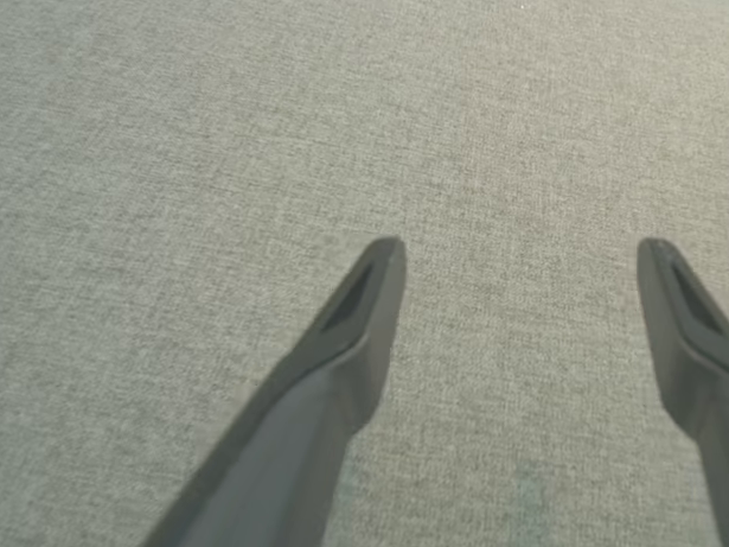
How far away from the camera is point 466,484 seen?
0.480ft

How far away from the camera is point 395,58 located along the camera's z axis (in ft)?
0.790

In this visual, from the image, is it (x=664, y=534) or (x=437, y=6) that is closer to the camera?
(x=664, y=534)

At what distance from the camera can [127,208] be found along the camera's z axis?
190 mm

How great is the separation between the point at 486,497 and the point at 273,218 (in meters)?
0.102

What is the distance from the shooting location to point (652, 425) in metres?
0.152

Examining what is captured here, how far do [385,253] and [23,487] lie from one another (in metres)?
0.105

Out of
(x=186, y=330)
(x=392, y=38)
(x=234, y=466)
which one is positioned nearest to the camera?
(x=234, y=466)

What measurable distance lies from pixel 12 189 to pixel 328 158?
9.1 centimetres

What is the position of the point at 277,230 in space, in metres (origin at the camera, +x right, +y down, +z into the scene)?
(-0.025, -0.014, 0.186)

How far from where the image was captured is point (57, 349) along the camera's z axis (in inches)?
6.50

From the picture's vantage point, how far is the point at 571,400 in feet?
0.511

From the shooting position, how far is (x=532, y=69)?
0.243 meters

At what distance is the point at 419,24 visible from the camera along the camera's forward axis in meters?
0.260

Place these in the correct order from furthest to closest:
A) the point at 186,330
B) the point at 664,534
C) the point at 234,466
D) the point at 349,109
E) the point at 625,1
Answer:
the point at 625,1 → the point at 349,109 → the point at 186,330 → the point at 664,534 → the point at 234,466

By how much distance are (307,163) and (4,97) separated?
0.103 m

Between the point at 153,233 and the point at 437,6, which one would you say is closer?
the point at 153,233

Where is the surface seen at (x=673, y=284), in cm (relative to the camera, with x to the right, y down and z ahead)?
(4.8, 0.2, 8.2)

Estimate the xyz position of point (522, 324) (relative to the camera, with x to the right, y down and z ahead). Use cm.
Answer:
(4.7, 1.5, 16.8)

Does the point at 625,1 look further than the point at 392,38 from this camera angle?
Yes

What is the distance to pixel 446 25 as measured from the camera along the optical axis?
0.855 ft

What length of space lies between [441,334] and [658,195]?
0.342 feet

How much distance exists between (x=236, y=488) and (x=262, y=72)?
0.623ft
